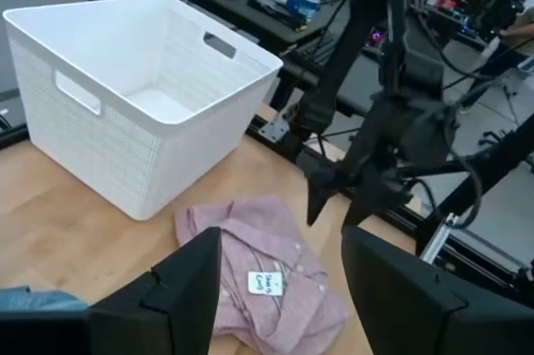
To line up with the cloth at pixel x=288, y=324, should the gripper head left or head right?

Right.

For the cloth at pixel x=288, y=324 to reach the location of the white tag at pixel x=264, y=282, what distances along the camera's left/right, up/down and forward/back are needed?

Left 0.031 meters, then up 0.044 meters, then forward 0.044 meters.

